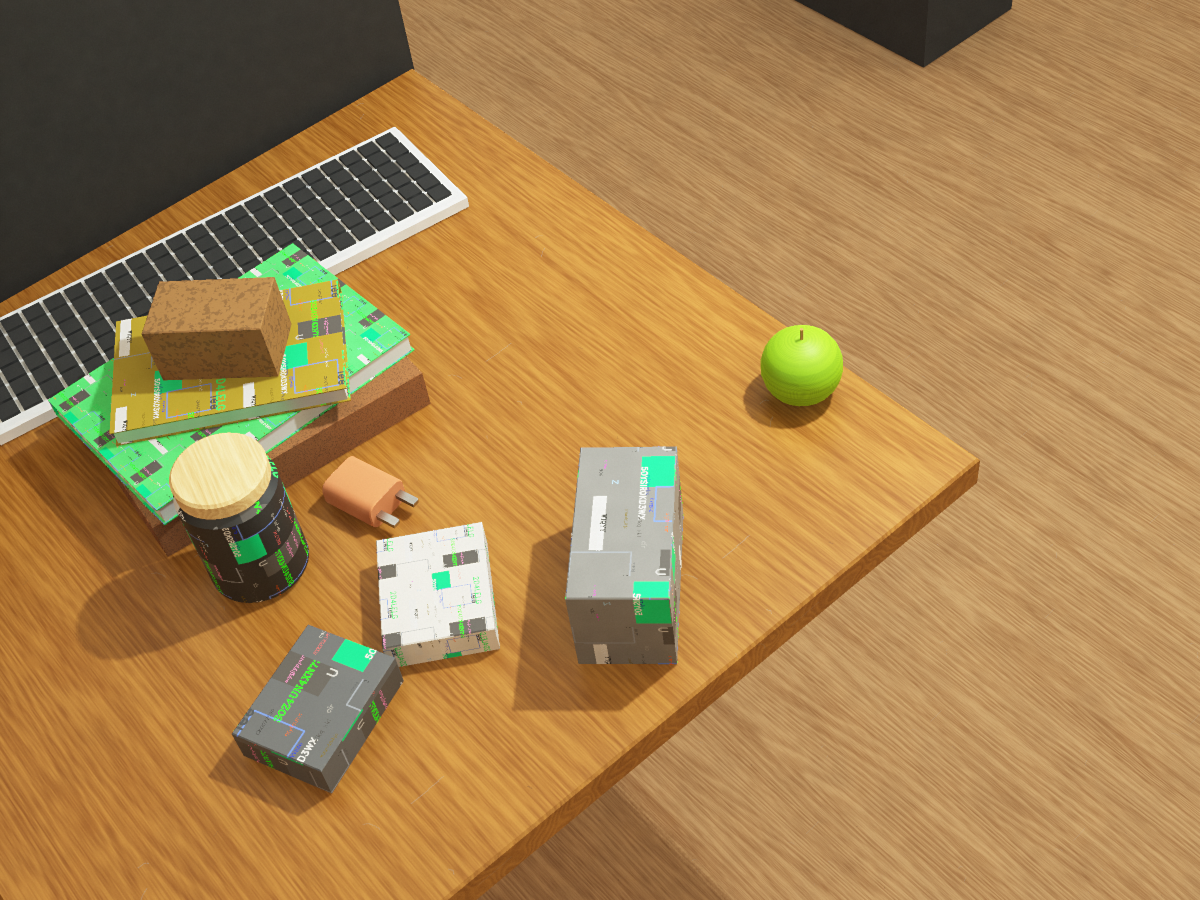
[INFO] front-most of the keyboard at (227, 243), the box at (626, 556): the box
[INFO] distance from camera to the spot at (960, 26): 2.37m
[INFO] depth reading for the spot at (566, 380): 1.18m
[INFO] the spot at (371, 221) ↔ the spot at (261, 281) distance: 0.21m
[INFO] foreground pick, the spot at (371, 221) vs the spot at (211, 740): the spot at (211, 740)
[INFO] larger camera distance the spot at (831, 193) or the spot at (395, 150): the spot at (831, 193)
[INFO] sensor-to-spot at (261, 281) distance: 1.12m
